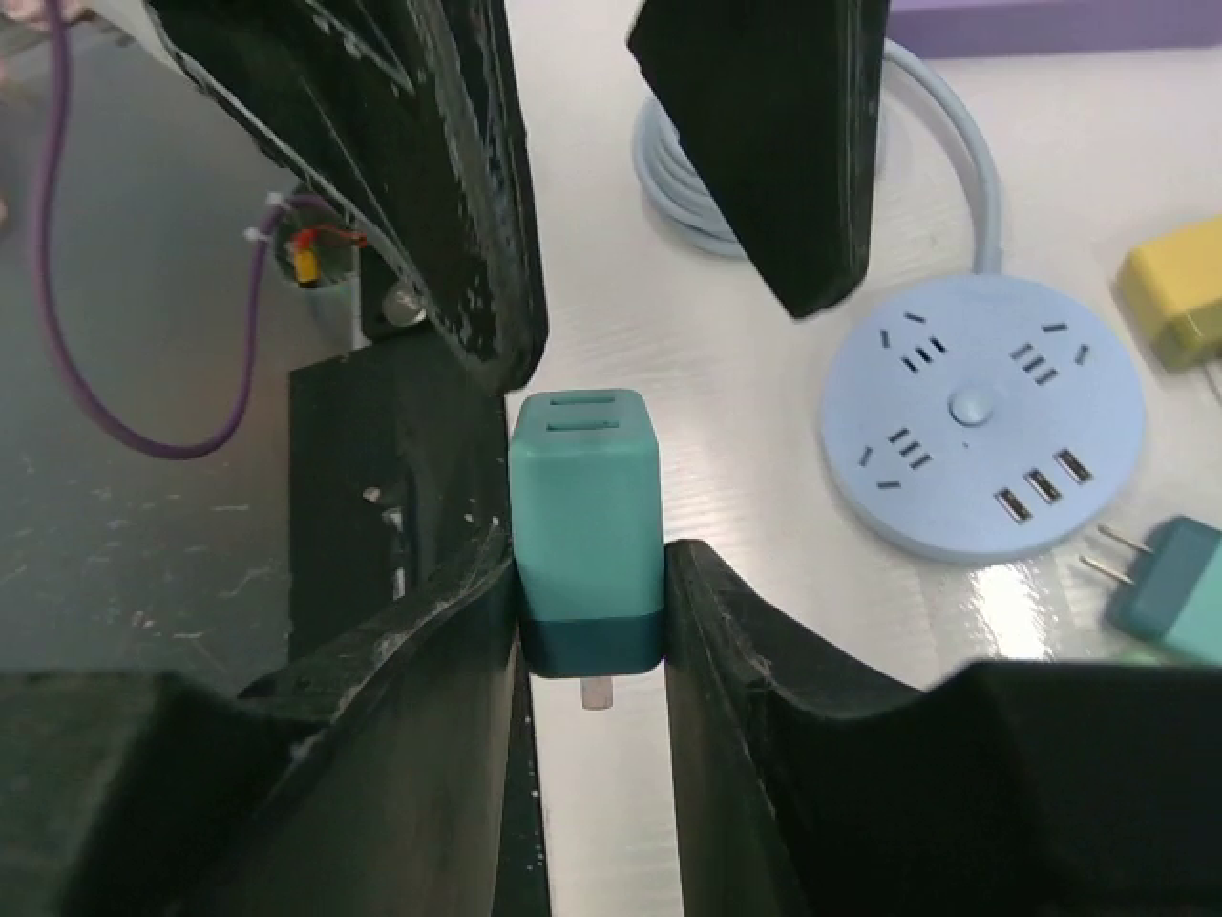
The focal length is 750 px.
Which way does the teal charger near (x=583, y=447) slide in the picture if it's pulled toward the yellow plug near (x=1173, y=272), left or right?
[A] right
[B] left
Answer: A
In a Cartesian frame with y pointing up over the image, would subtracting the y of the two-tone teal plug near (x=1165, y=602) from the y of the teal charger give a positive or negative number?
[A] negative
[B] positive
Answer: B
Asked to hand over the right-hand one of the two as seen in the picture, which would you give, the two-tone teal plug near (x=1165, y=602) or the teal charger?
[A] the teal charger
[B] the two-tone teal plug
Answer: B
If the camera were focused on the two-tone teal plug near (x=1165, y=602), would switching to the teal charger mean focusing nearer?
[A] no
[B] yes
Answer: B
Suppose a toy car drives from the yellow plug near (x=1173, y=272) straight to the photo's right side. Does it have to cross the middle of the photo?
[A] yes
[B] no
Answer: B
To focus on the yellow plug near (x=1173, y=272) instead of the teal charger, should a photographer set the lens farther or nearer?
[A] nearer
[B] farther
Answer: B
